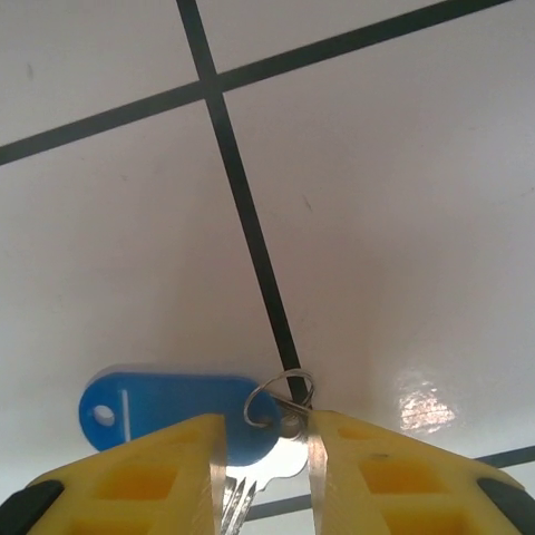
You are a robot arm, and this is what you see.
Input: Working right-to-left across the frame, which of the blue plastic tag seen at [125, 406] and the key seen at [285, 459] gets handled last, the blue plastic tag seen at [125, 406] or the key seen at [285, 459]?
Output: the blue plastic tag
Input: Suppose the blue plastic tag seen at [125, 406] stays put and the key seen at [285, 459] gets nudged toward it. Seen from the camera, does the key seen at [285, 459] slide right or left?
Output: left
